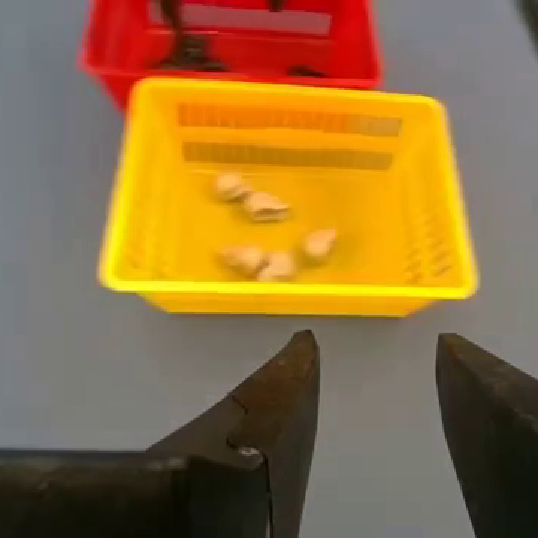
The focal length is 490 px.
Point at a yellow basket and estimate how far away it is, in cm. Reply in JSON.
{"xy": [345, 150], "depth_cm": 27.5}
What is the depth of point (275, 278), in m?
0.245
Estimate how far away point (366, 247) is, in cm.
27.0
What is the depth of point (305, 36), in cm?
33.5
